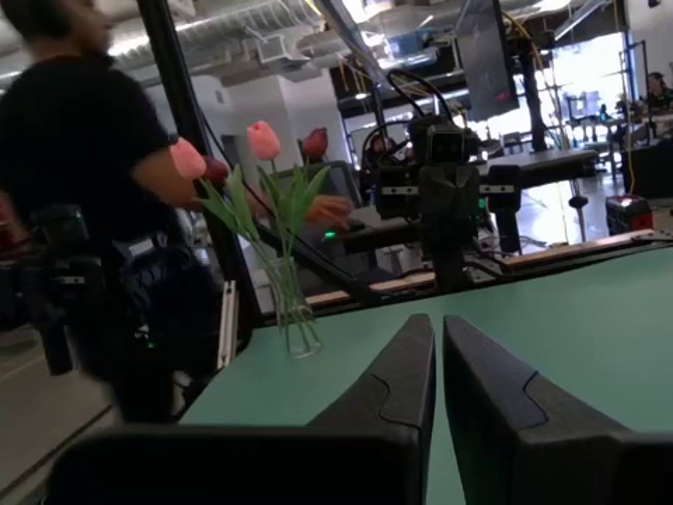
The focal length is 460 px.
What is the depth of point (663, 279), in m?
0.614
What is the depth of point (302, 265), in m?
0.767
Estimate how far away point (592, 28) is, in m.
4.767
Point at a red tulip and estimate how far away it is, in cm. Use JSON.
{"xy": [260, 133], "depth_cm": 54.8}
